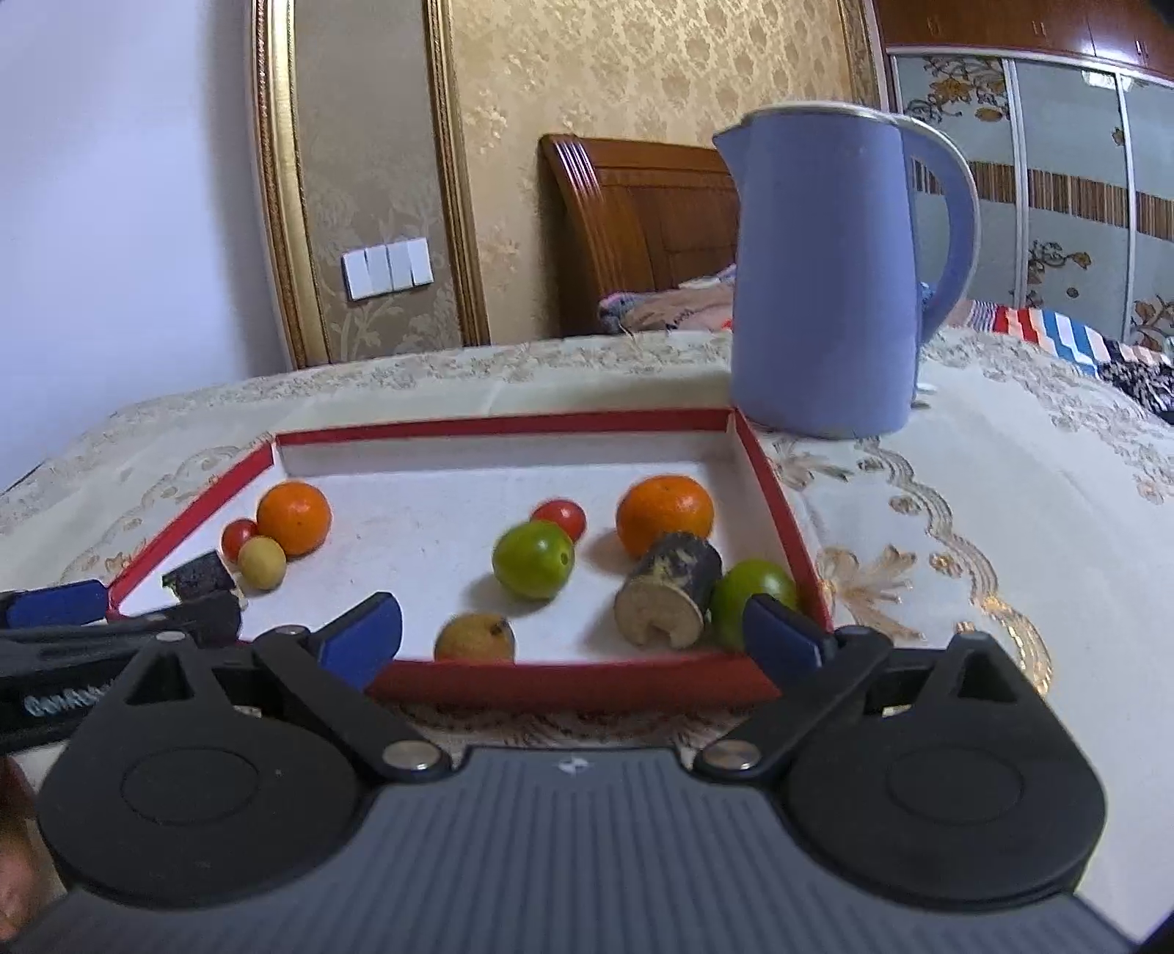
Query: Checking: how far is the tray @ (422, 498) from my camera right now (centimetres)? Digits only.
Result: 32.3
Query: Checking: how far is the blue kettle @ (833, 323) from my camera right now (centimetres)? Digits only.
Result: 32.6
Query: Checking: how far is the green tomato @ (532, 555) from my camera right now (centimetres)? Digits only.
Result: 22.0
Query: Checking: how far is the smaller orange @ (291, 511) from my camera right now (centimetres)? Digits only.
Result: 26.6
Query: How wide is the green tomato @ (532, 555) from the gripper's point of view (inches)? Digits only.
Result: 1.3
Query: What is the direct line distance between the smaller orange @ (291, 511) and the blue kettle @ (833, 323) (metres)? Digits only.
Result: 0.351
